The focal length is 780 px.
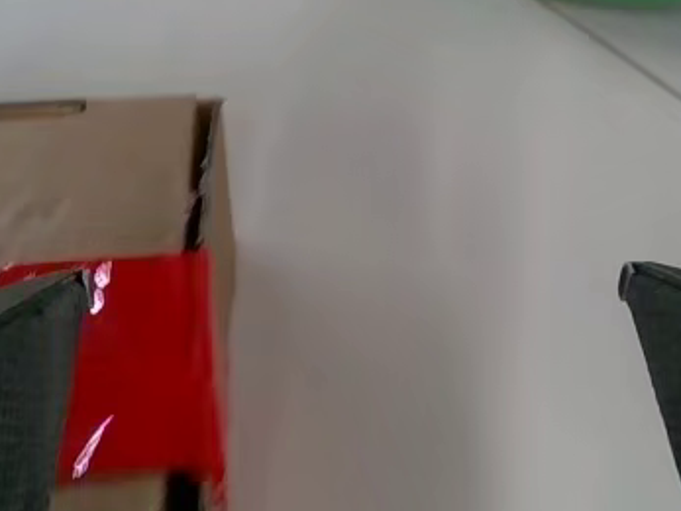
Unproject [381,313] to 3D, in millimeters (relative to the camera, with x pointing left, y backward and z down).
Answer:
(-12, -223, 17)

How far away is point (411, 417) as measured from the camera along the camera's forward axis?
0.203m

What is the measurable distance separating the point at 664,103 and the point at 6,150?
218mm

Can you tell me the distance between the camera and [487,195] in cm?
24.9

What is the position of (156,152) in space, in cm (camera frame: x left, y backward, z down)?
(4.3, -17.9, -2.4)

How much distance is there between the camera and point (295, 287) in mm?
228

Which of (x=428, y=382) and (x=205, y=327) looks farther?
(x=428, y=382)

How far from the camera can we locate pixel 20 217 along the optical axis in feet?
0.552

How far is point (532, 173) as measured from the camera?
0.254 m

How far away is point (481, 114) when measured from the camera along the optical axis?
0.271m

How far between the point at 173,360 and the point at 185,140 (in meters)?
0.060

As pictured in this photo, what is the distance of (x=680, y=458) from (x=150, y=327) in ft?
0.317

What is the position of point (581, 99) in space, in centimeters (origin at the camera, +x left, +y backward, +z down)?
(-8.6, -27.5, -5.6)

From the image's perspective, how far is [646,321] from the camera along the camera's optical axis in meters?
0.100

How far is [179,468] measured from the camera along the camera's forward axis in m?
0.134

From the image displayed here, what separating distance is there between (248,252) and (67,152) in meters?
0.071

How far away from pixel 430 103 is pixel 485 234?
0.203 feet

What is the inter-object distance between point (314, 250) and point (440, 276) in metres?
0.039

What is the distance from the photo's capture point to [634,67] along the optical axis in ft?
0.934
